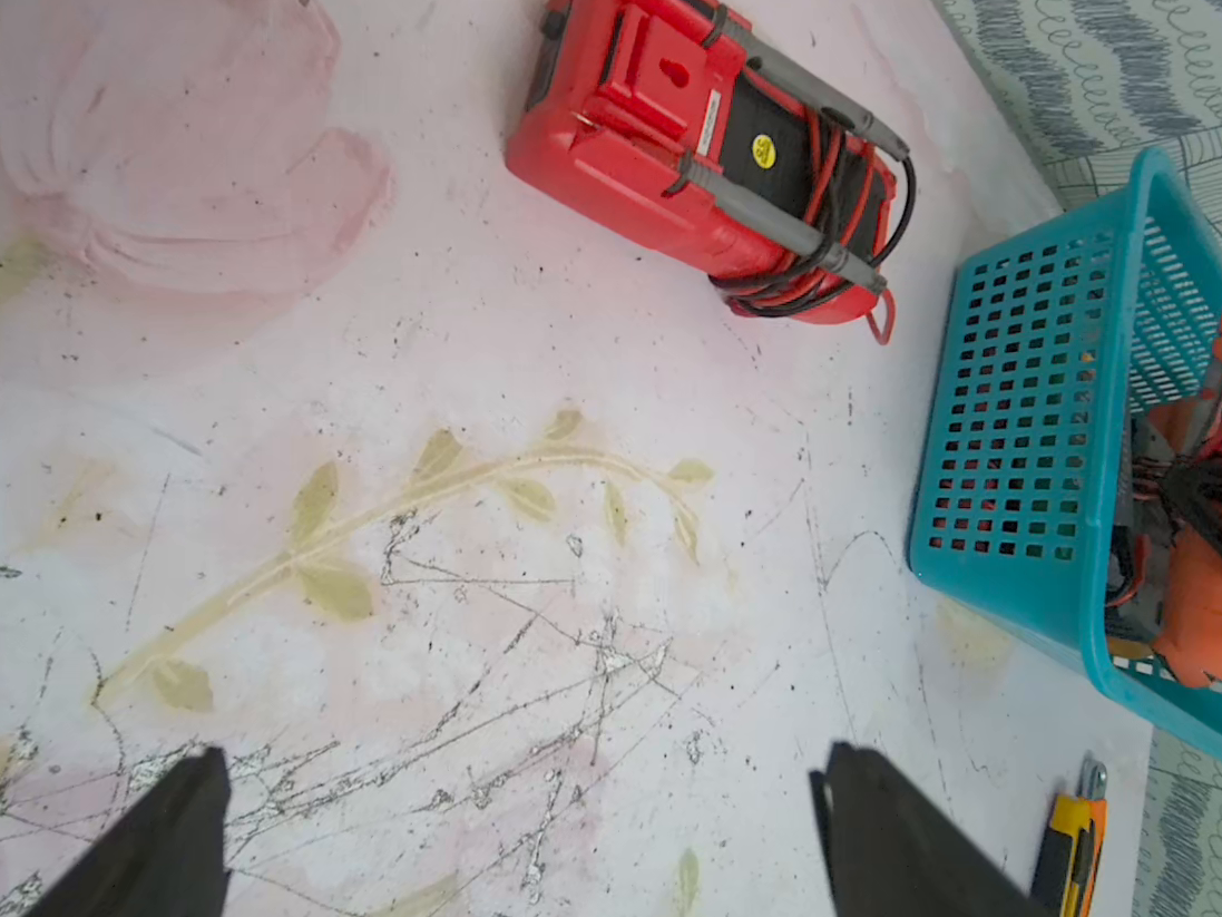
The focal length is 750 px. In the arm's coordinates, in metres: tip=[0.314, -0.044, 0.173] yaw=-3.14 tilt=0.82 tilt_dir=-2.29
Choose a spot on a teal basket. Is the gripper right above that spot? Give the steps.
Teal basket: at (1089, 304)
Going straight down, the gripper lands at: (224, 604)
Error right in the picture ≈ 0.400 m
Error up in the picture ≈ 0.114 m
Picture right, in the arm's axes = (cos(yaw), sin(yaw)) = (cos(-3.14), sin(-3.14)) = (-1.000, -0.002)
Picture up, in the arm's axes = (-sin(yaw), cos(yaw)) = (0.002, -1.000)
Move = error right * picture right + error up * picture up = 0.400 * (-1.000, -0.002) + 0.114 * (0.002, -1.000) = (-0.400, -0.115) m
Goal = tip + move = (0.314, -0.044) + (-0.400, -0.115) = (-0.086, -0.159) m
Length of the move = sqrt((-0.400)^2 + (-0.115)^2) = 0.416 m
Lined up (within 0.02 m)? 0.416 >= 0.02, so no
